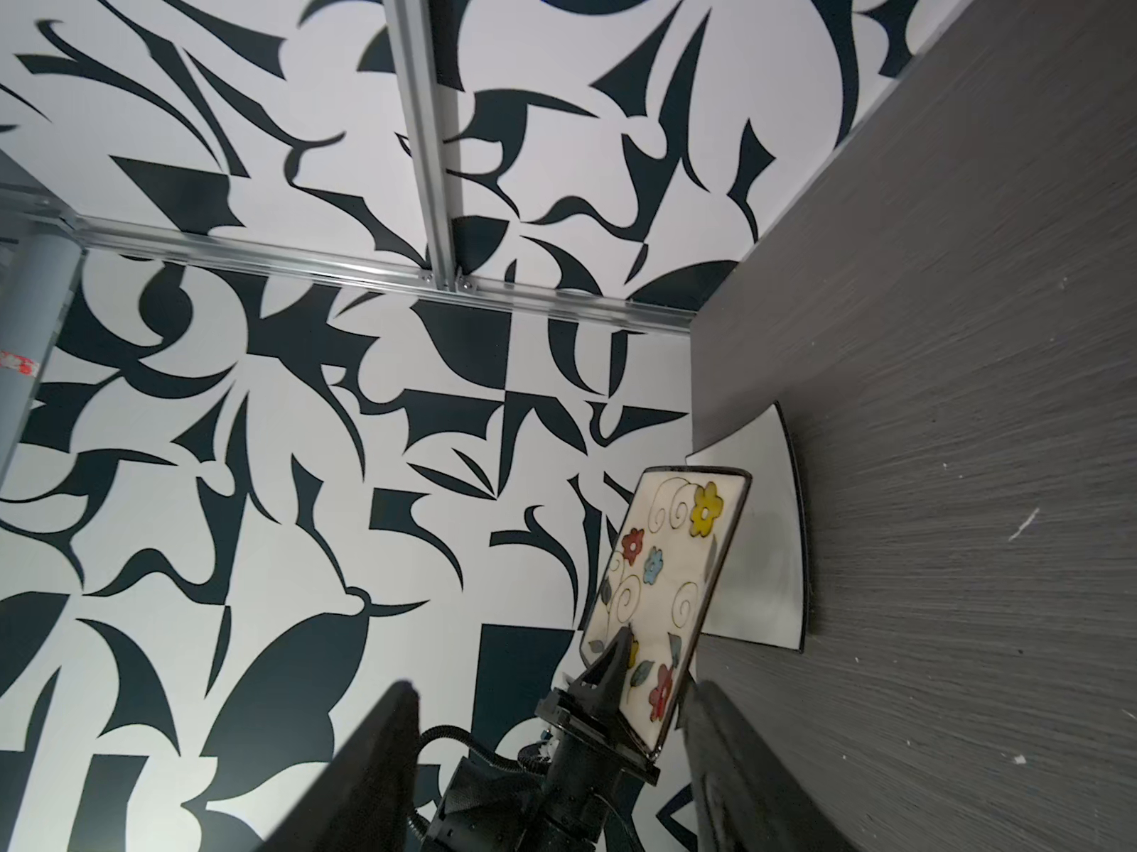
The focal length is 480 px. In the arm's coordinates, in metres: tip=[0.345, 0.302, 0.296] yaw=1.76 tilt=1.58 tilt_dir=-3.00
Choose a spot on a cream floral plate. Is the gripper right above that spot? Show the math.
Cream floral plate: pixel (667, 557)
Where the gripper would land: (549, 704)
Error right in the image ≈ -0.177 m (as if seen from straight overhead; perspective puts the point's pixel right of the landing spot)
Error up in the image ≈ 0.293 m
Image right, in the arm's axes = (cos(yaw), sin(yaw)) = (cos(1.76), sin(1.76)) = (-0.188, 0.982)
Image up, in the arm's axes = (-sin(yaw), cos(yaw)) = (-0.982, -0.188)
Move = error right × image right + error up × image up = -0.177 × (-0.188, 0.982) + 0.293 × (-0.982, -0.188) = (-0.254, -0.229) m
New position = tip + move = (0.345, 0.302) + (-0.254, -0.229) = (0.091, 0.073) m
Length of the move = √((-0.254)² + (-0.229)²) = 0.342 m
Lined up (within 0.02 m)? 0.342 ≥ 0.02, so no
